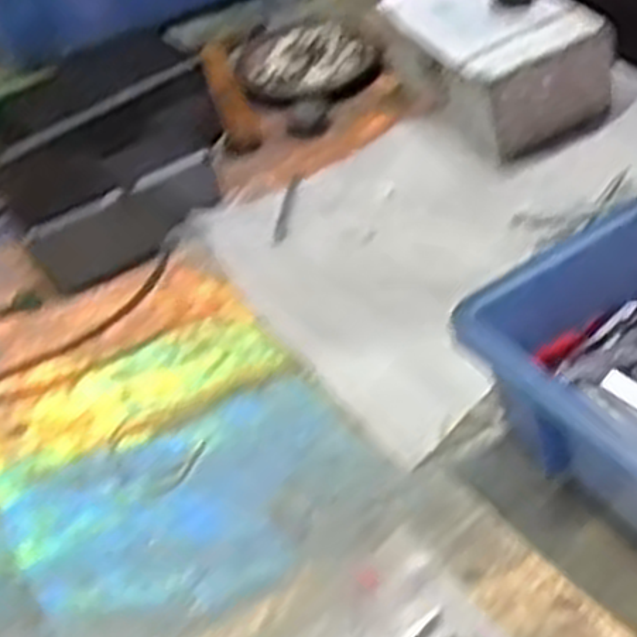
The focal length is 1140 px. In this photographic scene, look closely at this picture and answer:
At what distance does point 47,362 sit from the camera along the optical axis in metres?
0.695

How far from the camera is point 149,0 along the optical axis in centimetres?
99.1

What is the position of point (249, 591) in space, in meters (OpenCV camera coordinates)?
(-0.033, 0.130, 0.543)

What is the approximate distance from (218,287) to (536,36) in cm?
26.6

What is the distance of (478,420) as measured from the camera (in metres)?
0.599

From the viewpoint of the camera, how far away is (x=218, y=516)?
580 millimetres

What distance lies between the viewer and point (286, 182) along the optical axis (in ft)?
2.587

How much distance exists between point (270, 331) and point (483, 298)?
0.165m

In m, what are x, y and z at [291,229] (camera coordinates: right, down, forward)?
(-0.016, -0.056, 0.747)

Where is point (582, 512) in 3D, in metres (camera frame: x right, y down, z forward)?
(0.130, 0.095, 0.545)

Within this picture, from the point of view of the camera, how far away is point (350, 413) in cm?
61.1

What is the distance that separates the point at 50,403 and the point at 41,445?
33 millimetres

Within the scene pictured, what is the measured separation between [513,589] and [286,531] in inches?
4.69

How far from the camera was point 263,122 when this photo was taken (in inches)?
33.58

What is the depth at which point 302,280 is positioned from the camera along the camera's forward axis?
69.8cm

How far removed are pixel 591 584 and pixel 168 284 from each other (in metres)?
0.352

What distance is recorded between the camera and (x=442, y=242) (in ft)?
2.339
